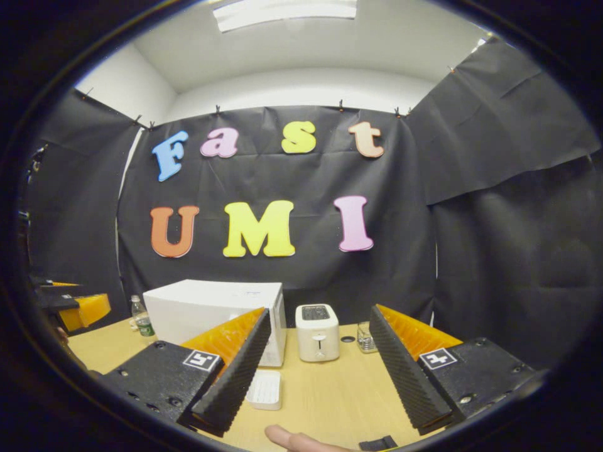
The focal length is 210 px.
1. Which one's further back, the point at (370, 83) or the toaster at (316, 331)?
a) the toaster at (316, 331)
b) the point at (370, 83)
b) the point at (370, 83)
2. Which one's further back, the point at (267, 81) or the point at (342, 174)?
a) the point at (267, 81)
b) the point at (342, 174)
a) the point at (267, 81)
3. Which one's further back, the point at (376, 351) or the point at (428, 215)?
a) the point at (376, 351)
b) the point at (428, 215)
b) the point at (428, 215)
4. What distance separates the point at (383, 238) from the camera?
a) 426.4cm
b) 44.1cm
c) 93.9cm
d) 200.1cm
c) 93.9cm
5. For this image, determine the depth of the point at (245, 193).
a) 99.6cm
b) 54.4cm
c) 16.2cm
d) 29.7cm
a) 99.6cm
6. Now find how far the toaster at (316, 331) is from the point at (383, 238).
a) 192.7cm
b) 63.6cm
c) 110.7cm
b) 63.6cm
